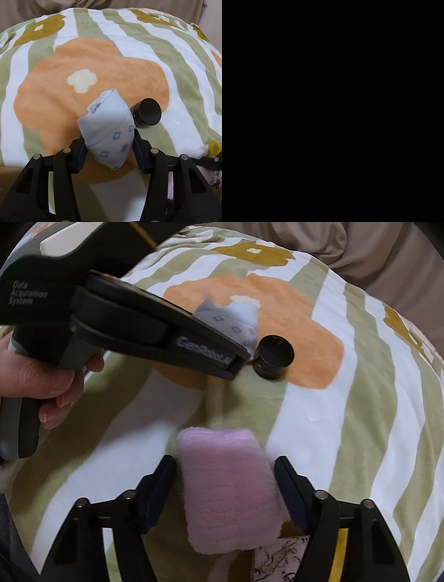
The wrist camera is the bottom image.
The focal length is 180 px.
the pink plush roll at 229,490-point 303,435 closer to camera - The pink plush roll at 229,490
point 338,477 compared to point 332,389, nearer - Point 338,477
deeper of point 138,447 and point 208,551 - Point 138,447
measured depth of point 243,325 - 14.6 centimetres
range to point 352,499 - 11.6 centimetres
line length the pink plush roll at 229,490 to point 138,447 - 8.7 centimetres
